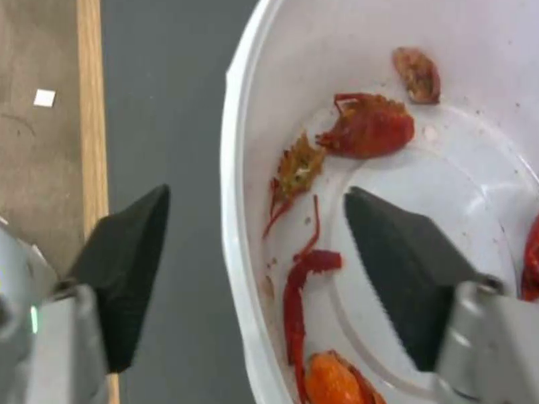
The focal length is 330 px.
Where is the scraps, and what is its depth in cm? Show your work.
Pixel: (369, 125)
Opposite edges: (335, 123), (414, 132)
Span in the image = √((414 - 335)² + (132 - 123)²) = 80 px
Real span ≈ 4.6 cm
Depth = focal length · real span / span in the image = 330 · 4.6 / 80 = 19.0 cm
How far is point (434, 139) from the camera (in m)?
0.214
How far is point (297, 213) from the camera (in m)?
0.202
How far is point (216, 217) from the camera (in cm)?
20.0
